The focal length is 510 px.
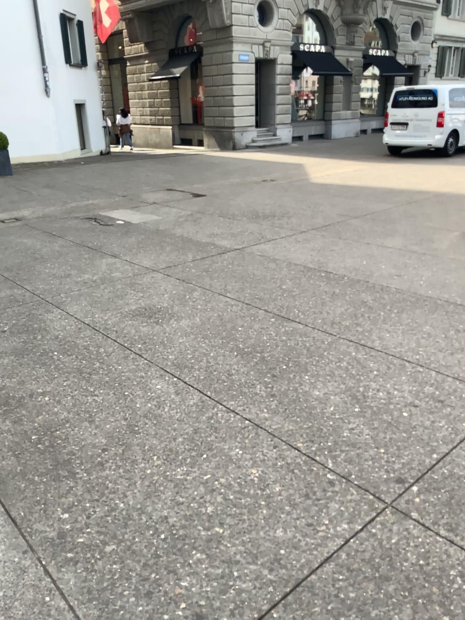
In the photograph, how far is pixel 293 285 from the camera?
172 inches

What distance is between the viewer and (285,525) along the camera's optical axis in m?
1.90

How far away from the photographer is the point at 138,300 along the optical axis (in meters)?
4.14

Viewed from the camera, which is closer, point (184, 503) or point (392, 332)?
point (184, 503)

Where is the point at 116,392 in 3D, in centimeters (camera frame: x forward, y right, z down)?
(283, -64, 49)

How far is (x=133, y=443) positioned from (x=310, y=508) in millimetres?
883

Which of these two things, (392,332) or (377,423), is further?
(392,332)

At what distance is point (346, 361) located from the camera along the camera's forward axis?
3080mm

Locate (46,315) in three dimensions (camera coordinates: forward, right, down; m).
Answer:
(3.94, -1.43, 0.09)

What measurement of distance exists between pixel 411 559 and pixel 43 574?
1250 mm

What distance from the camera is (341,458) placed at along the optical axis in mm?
2254

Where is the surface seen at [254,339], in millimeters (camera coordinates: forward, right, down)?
(3402, 151, 238)

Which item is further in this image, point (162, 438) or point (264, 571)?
point (162, 438)

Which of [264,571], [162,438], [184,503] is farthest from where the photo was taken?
[162,438]

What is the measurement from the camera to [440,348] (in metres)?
3.16

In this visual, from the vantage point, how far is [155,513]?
1976 millimetres

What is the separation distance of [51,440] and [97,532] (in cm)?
67

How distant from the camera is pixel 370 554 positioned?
69.4 inches

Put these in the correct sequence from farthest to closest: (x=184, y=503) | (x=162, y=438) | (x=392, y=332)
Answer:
(x=392, y=332), (x=162, y=438), (x=184, y=503)

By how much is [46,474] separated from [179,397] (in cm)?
79

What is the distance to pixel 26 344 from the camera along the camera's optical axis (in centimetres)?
346

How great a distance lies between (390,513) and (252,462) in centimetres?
60

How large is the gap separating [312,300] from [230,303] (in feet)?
2.12
